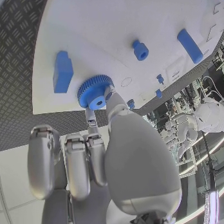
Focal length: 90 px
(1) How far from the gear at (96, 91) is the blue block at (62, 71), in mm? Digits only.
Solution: 64
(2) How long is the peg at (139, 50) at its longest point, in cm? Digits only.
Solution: 1.9
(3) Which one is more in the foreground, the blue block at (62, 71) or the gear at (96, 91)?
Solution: blue block
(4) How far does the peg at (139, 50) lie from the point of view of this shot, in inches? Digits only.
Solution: 2.7
